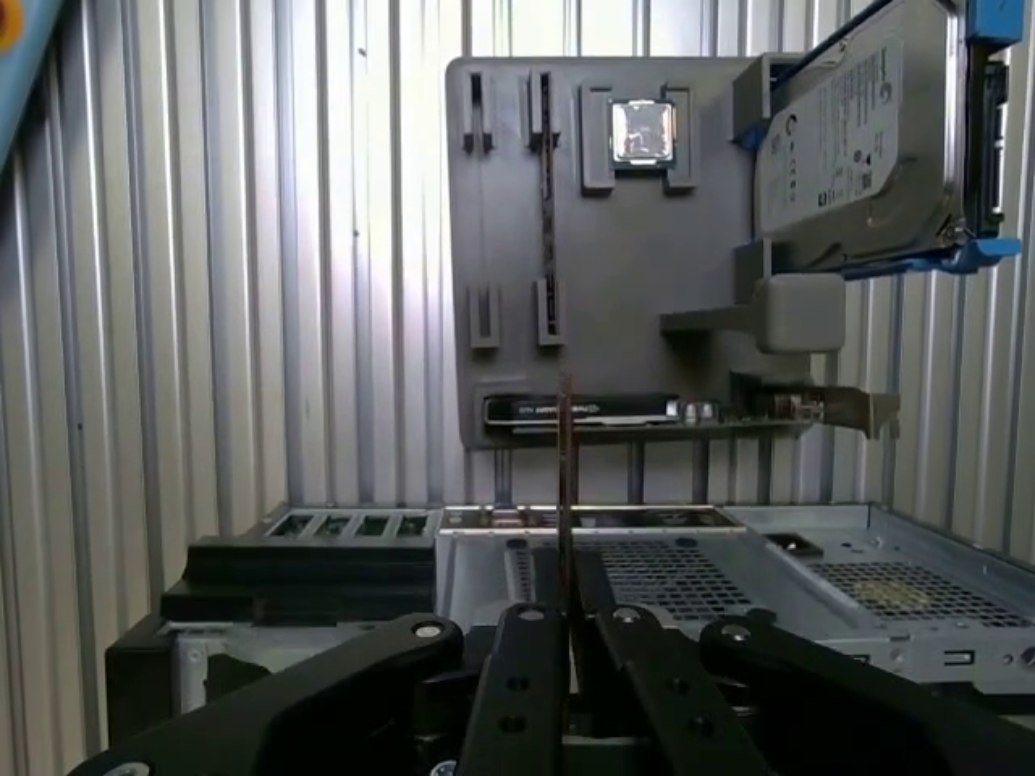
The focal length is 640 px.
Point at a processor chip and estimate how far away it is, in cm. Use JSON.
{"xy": [641, 122], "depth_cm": 34.1}
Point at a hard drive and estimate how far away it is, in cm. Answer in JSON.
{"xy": [864, 154], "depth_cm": 26.2}
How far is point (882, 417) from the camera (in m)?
0.252
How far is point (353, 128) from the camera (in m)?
0.349
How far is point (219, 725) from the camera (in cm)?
8.4
